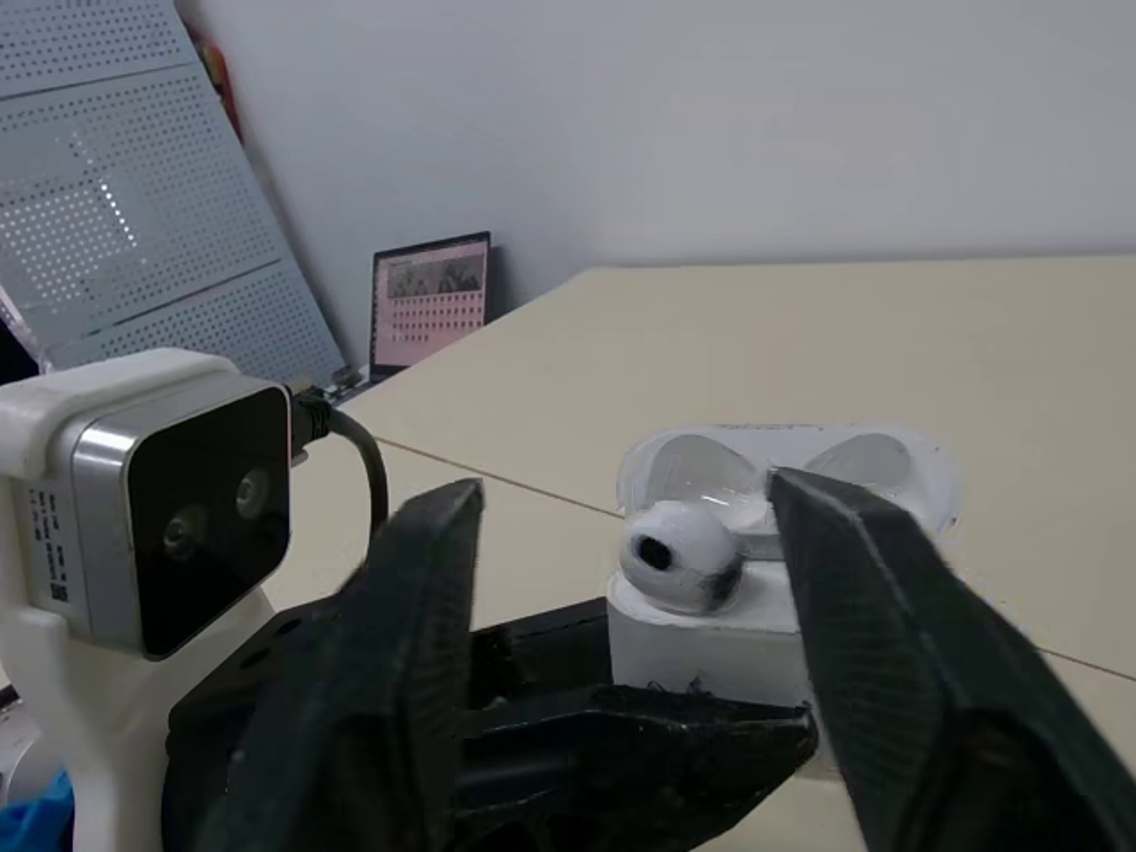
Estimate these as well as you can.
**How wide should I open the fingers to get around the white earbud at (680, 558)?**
1.7cm

